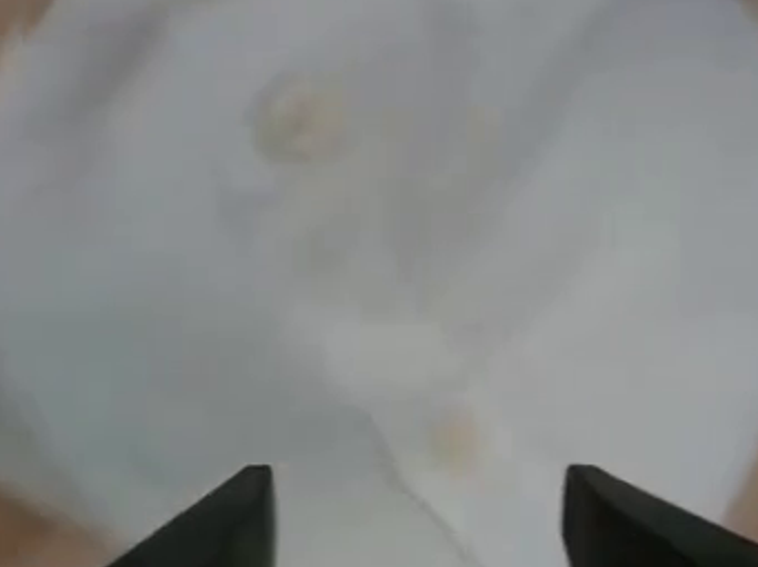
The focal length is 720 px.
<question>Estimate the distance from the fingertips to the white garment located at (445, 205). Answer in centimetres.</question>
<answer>15.2</answer>
